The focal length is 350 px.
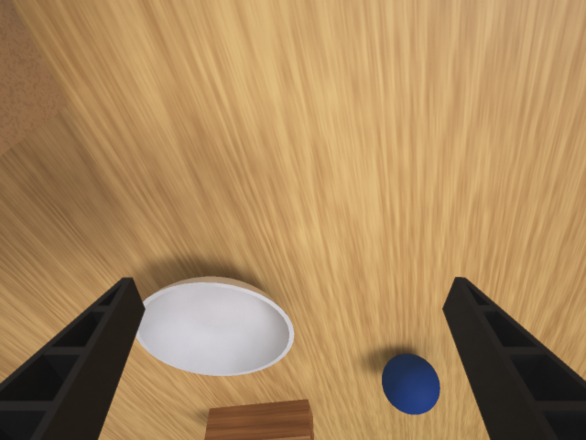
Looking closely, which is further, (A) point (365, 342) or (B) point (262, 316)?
(A) point (365, 342)

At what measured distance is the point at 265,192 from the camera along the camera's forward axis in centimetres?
18.4

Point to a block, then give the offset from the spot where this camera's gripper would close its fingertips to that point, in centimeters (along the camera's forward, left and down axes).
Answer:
[262, 422], offset (21.5, 2.8, 16.3)

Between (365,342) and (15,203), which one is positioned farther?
(365,342)

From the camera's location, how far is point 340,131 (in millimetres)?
163

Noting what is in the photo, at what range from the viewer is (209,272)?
221 mm

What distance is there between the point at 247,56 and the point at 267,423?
1.008ft

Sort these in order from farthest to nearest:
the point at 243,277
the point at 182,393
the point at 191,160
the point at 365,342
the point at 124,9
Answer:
the point at 182,393
the point at 365,342
the point at 243,277
the point at 191,160
the point at 124,9

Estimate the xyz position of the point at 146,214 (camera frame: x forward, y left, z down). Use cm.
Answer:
(19.2, 8.0, -0.3)

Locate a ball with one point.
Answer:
(410, 384)

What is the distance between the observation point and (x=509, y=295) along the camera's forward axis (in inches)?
9.43

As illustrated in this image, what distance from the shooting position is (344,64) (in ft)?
0.476

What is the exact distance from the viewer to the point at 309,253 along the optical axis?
21.2 centimetres

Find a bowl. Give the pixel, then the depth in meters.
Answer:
(215, 327), 0.250 meters

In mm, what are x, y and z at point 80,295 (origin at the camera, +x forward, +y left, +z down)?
(233, 142, 50)

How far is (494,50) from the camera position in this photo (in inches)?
5.62

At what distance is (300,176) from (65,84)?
0.111 m

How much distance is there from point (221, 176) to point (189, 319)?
11.9 cm

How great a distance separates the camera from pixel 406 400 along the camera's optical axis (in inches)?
9.84

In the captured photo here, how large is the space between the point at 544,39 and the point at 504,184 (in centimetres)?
7.0
